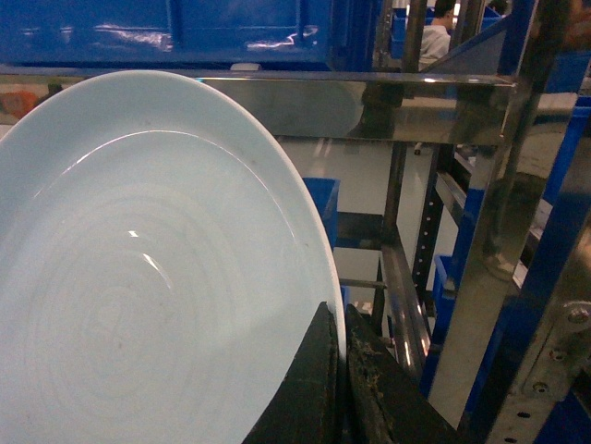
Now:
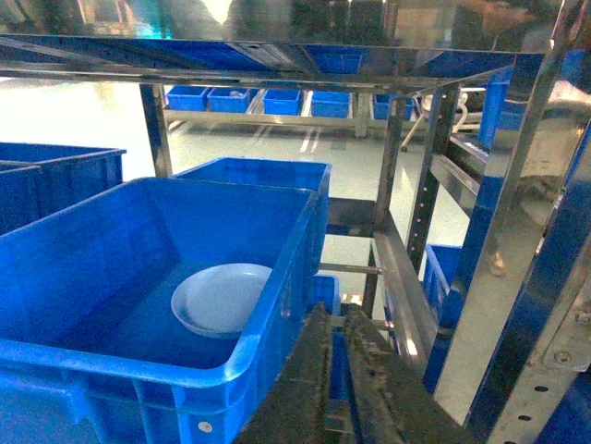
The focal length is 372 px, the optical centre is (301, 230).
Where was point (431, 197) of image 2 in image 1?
[437, 211]
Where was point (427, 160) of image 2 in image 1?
[432, 178]
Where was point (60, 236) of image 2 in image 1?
hidden
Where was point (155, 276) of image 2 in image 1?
hidden
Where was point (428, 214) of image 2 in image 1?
[435, 227]
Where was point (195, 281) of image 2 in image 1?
hidden
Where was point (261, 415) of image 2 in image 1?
on the gripper
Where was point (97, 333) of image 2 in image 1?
hidden
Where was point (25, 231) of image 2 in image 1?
hidden
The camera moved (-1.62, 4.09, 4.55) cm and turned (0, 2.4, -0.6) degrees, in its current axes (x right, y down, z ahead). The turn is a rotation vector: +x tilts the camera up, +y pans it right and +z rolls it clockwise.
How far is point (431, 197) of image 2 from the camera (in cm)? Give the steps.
In image 1: (437, 211)
Lens distortion: small
With the camera's turn undone = (437, 211) rotated by (0, -2.4, 0.6) degrees = (420, 213)
Parallax in y = 213 - 197 = 16 px
Pixels from centre = 213 - 230 = -17 px
Depth = (focal length * move down - pixels from centre * move ahead) / parallax = (372 * 4.09 - (-17) * 4.55) / 16 = (1521.48 - (-77.35)) / 16 = 1598.83 / 16 = 99.9 cm
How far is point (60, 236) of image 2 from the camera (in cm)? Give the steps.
In image 1: hidden, so can't triangulate
Depth by eye ≈ 49.3 cm
